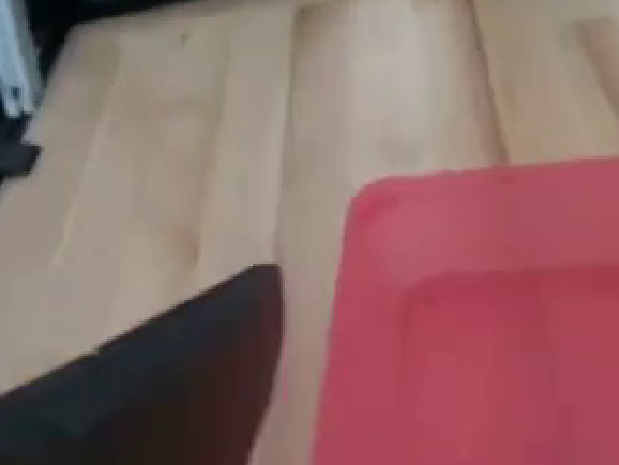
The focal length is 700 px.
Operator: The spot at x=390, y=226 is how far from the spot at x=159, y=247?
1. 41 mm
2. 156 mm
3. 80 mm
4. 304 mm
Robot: 2.
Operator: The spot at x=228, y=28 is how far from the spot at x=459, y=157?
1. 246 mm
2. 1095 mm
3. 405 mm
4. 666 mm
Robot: 1.
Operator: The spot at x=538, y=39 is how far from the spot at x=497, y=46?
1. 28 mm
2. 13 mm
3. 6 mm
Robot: 1.
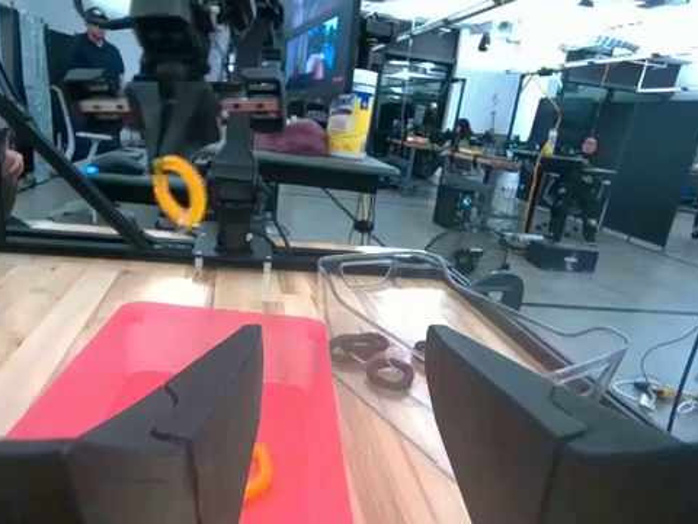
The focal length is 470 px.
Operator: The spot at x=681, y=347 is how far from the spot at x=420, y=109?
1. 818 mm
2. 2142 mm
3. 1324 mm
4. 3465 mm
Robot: 4.
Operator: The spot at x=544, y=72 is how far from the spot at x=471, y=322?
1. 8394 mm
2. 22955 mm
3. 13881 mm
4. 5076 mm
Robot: 4.
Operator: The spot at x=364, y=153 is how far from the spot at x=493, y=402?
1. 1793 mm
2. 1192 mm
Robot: 2.
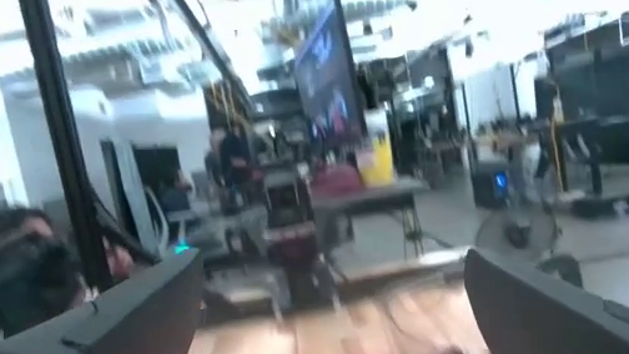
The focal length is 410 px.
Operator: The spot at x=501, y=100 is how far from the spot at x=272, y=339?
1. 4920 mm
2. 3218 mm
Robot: 1.
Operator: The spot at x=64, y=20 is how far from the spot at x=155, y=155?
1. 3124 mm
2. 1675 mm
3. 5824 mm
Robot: 2.
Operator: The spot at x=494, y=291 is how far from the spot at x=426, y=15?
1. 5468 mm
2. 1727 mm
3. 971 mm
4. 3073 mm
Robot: 1.
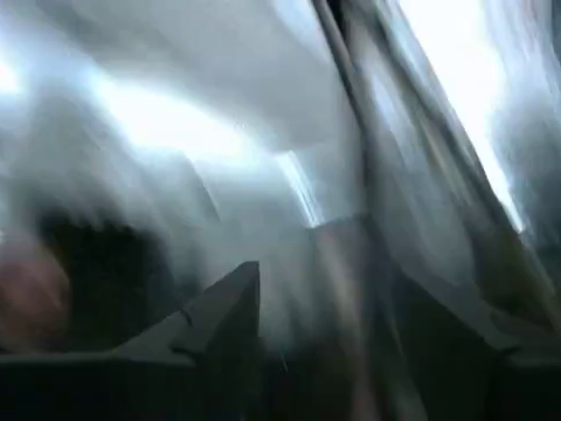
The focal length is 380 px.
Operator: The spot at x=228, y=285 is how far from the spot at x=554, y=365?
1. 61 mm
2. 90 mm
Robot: 1.
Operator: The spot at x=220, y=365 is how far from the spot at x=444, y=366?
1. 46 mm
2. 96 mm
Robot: 1.
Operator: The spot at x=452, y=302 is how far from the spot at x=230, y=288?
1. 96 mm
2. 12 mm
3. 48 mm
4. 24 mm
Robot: 3.
